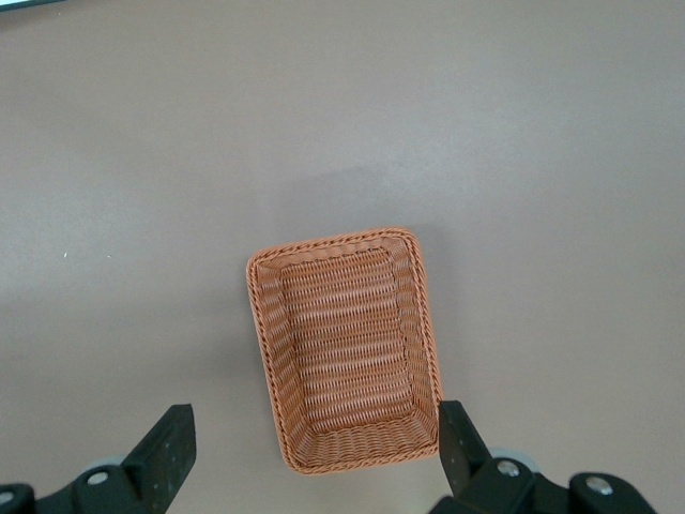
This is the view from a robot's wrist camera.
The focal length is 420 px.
Compute the depth of the basket in camera coordinates. Give it in mm. Tell me briefly.
631 mm or so.

For a two-finger grasp, how wide is the basket? Give it in mm. Tell me briefly.
roughly 239 mm

